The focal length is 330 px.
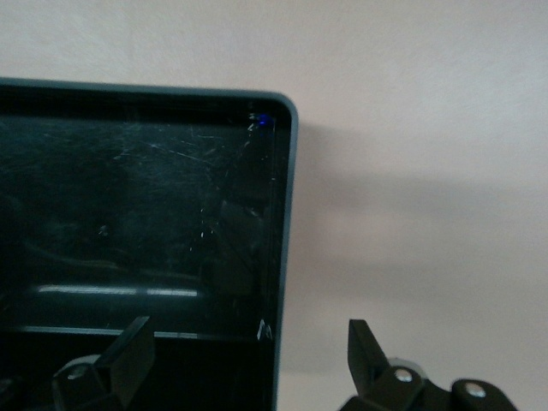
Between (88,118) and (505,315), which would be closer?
(88,118)

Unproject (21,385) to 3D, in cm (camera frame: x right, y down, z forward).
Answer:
(-20.7, 14.6, 26.8)

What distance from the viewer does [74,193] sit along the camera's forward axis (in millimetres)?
285

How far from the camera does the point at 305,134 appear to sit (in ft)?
0.905

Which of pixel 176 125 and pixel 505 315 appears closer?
pixel 176 125

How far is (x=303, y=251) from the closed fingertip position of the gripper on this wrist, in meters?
0.145

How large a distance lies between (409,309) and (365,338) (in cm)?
22.2

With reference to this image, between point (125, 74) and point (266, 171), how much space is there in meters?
0.136

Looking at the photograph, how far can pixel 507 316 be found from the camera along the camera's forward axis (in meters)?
0.325

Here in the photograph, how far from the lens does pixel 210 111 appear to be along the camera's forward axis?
0.266 metres

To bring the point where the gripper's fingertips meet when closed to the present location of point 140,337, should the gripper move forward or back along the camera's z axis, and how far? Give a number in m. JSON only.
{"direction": "back", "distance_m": 0.028}

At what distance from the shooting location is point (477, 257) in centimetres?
30.8

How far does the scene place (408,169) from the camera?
28.4 cm

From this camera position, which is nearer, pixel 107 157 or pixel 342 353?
pixel 107 157

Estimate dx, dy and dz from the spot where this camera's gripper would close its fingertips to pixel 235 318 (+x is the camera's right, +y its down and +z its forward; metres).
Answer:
(-0.028, 0.049, 0.156)

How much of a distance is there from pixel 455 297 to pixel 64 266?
37.0 centimetres

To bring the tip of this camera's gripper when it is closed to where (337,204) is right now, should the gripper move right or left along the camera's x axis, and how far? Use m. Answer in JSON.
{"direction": "right", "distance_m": 0.065}

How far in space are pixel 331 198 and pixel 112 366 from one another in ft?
0.706

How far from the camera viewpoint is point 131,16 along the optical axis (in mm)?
249

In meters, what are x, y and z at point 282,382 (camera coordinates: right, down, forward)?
(0.006, 0.183, 0.343)

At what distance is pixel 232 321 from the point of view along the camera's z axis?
32.0cm

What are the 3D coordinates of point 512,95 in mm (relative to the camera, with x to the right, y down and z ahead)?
(194, -91, 269)

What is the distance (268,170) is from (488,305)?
0.252 meters

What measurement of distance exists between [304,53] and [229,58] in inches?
2.33

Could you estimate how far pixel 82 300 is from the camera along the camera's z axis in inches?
12.28
